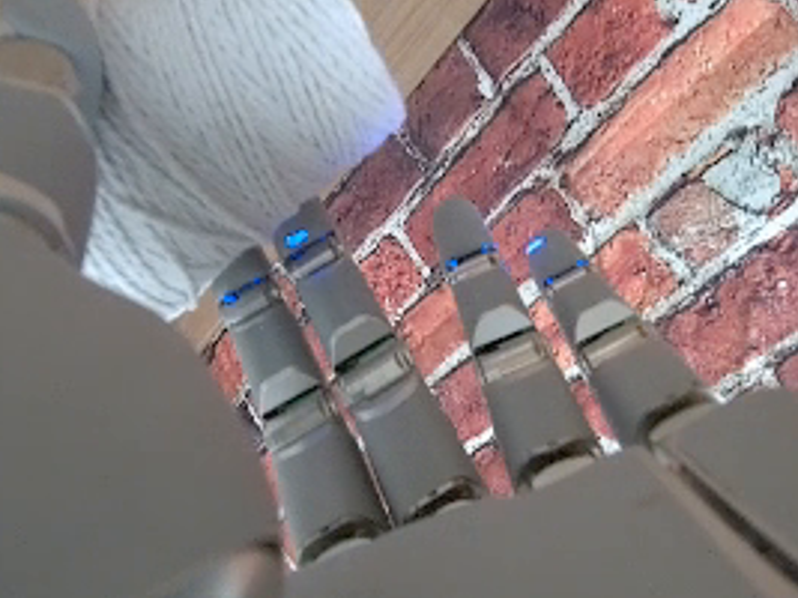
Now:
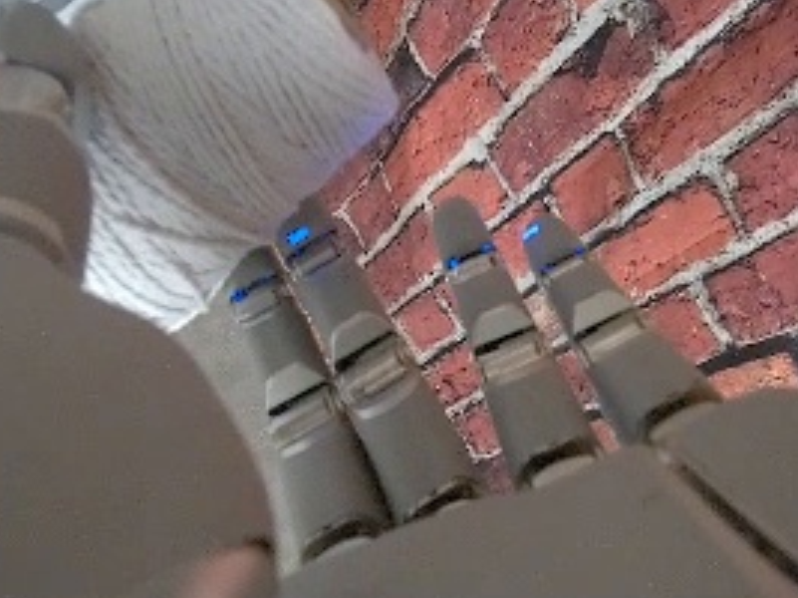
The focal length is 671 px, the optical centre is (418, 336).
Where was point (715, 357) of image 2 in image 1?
out of view
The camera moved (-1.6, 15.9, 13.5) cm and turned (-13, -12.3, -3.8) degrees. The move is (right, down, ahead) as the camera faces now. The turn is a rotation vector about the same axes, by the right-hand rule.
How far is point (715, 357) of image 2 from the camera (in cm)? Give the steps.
In image 1: out of view, so can't triangulate
Depth ≈ 55.7 cm
